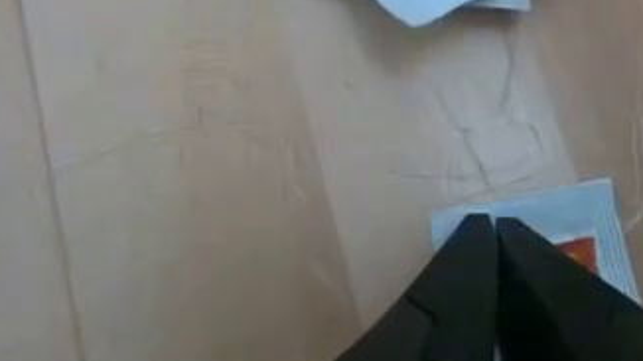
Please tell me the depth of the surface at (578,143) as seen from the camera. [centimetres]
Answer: 11.1 cm
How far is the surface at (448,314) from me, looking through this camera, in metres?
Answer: 0.071 m
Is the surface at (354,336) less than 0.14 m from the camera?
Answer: yep
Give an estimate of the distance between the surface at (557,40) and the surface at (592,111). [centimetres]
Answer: 1.5 cm
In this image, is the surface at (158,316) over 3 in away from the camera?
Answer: yep
